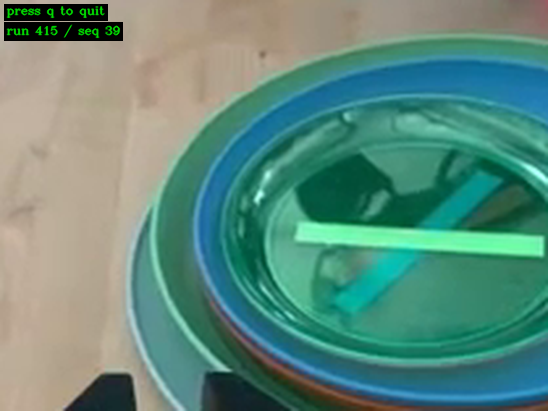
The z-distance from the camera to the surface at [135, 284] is 390 millimetres.
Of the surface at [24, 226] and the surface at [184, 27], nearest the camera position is the surface at [24, 226].
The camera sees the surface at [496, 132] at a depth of 416 millimetres.
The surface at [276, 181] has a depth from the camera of 402 millimetres.
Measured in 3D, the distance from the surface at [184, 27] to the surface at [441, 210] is 260 millimetres.
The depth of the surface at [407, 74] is 439 millimetres.
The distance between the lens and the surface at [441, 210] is 400 millimetres.
